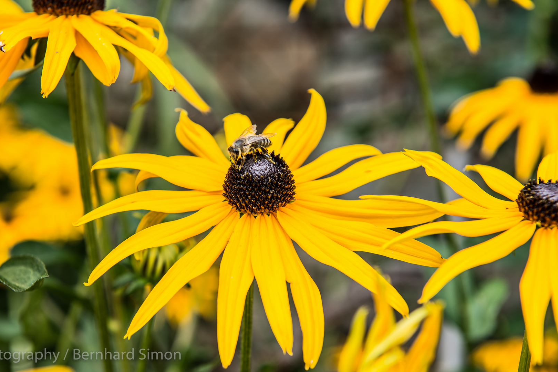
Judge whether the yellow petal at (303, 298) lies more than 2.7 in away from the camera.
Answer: Yep
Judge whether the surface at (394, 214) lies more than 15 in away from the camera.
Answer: Nope
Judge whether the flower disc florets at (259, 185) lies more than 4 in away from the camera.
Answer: Yep
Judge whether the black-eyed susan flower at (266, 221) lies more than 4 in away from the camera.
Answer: Yep
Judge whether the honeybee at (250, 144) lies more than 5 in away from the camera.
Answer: Yep
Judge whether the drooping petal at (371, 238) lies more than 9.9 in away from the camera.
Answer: Nope
